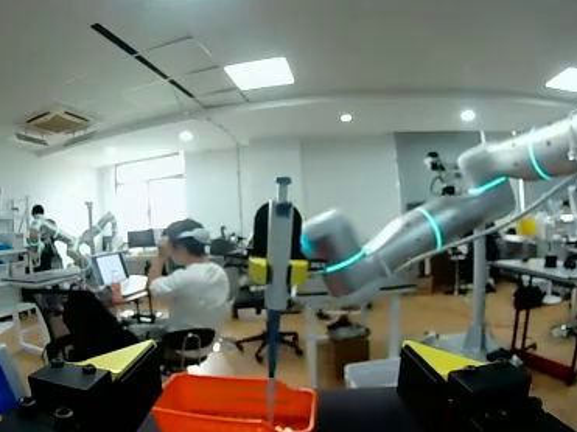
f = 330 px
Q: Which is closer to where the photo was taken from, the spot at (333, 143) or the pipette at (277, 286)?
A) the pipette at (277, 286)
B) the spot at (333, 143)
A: A
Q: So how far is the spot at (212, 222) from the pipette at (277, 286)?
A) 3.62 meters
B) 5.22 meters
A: B
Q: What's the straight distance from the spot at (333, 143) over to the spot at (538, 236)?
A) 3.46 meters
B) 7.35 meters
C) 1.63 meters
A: A
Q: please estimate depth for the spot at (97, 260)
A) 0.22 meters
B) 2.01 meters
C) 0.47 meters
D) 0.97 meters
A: B
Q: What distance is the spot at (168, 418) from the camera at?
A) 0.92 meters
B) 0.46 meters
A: B
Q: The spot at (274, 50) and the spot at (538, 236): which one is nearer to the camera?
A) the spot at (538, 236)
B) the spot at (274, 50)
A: B
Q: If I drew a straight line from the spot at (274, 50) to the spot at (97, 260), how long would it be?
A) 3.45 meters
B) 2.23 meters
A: B
